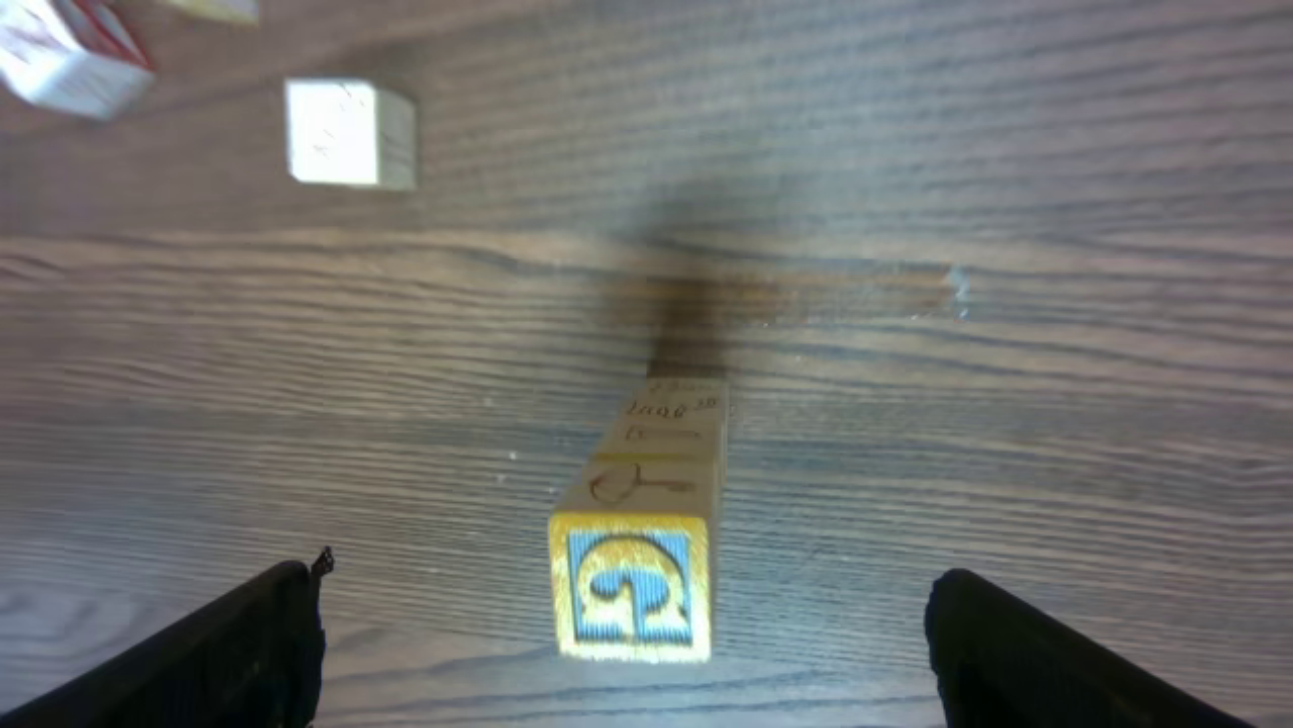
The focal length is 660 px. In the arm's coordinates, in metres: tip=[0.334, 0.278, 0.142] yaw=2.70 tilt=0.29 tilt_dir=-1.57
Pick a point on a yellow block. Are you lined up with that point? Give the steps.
Yellow block: at (635, 516)
Going straight down, the gripper lands at: (656, 534)
Offset right in the picture ≈ -0.004 m
Offset up in the picture ≈ 0.002 m
Picture right, in the arm's axes = (cos(yaw), sin(yaw)) = (cos(2.70), sin(2.70)) = (-0.904, 0.427)
Picture up, in the arm's axes = (-sin(yaw), cos(yaw)) = (-0.427, -0.904)
Move = offset right · picture right + offset up · picture up = -0.004 · (-0.904, 0.427) + 0.002 · (-0.427, -0.904) = (0.003, -0.004) m
Goal = tip + move = (0.334, 0.278) + (0.003, -0.004) = (0.337, 0.274) m
Distance to move = √(0.003² + (-0.004)²) = 0.005 m
Lined up (within 0.02 m)? 0.005 < 0.02, so yes
